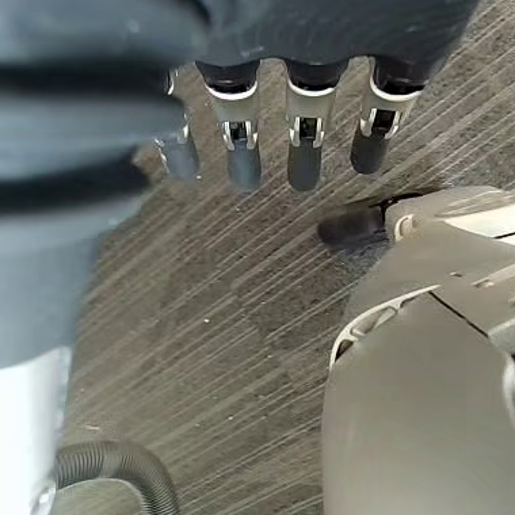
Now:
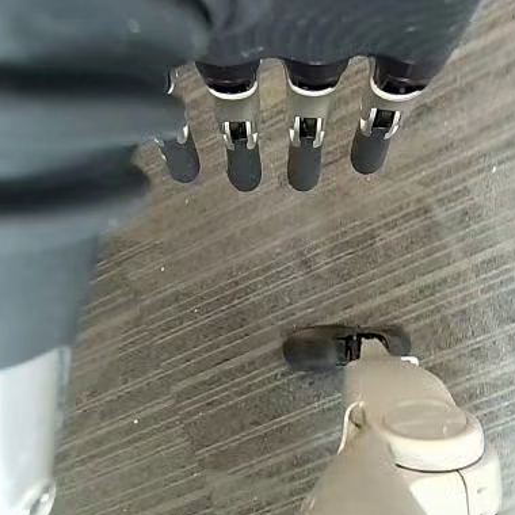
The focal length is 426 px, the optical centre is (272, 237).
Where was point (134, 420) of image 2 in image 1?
[205, 320]
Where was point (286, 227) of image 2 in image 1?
hidden
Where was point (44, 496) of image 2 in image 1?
on the gripper
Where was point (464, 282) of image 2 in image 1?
[506, 114]
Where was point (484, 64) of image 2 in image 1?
out of view
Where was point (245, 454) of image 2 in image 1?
[312, 331]
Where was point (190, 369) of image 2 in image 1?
[244, 264]
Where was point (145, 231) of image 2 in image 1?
hidden
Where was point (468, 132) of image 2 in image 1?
out of view
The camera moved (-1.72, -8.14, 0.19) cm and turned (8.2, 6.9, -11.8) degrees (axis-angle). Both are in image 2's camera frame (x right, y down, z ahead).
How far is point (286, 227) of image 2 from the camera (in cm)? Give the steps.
Same point in image 1: hidden, so can't triangulate
Depth ≈ 63.7 cm
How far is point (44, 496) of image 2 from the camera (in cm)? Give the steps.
Same point in image 1: it moves with the camera, so can't triangulate
Depth ≈ 8.9 cm
